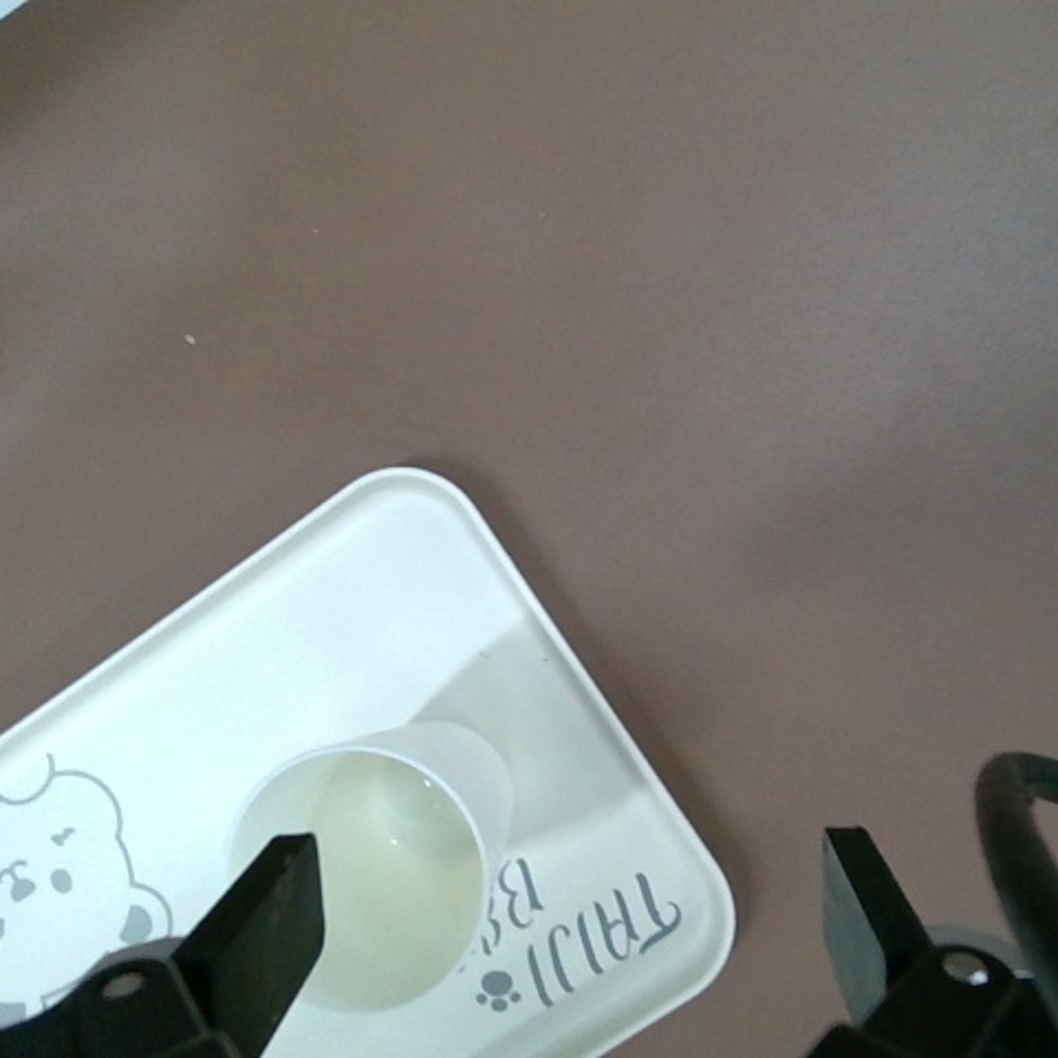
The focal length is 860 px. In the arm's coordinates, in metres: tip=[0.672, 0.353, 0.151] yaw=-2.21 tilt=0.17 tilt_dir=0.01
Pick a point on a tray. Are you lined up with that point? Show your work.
Tray: pixel (76, 843)
Going straight down, the gripper lands at: (638, 703)
Gap right in the picture ≈ -0.219 m
Gap up in the picture ≈ -0.053 m
Picture right, in the arm's axes = (cos(yaw), sin(yaw)) = (cos(-2.21), sin(-2.21)) = (-0.597, -0.803)
Picture up, in the arm's axes = (-sin(yaw), cos(yaw)) = (0.803, -0.597)
Move = gap right × picture right + gap up × picture up = -0.219 × (-0.597, -0.803) + (-0.053) × (0.803, -0.597) = (0.088, 0.207) m
Target = tip + move = (0.672, 0.353) + (0.088, 0.207) = (0.760, 0.560) m
Length of the move = √(0.088² + 0.207²) = 0.225 m
Lined up (within 0.02 m)? 0.225 ≥ 0.02, so no
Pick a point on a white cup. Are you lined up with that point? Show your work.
White cup: pixel (408, 805)
Going straight down, the gripper lands at: (638, 703)
Gap right in the picture ≈ -0.086 m
Gap up in the picture ≈ -0.037 m
Picture right, in the arm's axes = (cos(yaw), sin(yaw)) = (cos(-2.21), sin(-2.21)) = (-0.597, -0.803)
Picture up, in the arm's axes = (-sin(yaw), cos(yaw)) = (0.803, -0.597)
Move = gap right × picture right + gap up × picture up = -0.086 × (-0.597, -0.803) + (-0.037) × (0.803, -0.597) = (0.022, 0.091) m
Target = tip + move = (0.672, 0.353) + (0.022, 0.091) = (0.694, 0.444) m
Length of the move = √(0.022² + 0.091²) = 0.094 m
Lined up (within 0.02 m)? 0.094 ≥ 0.02, so no
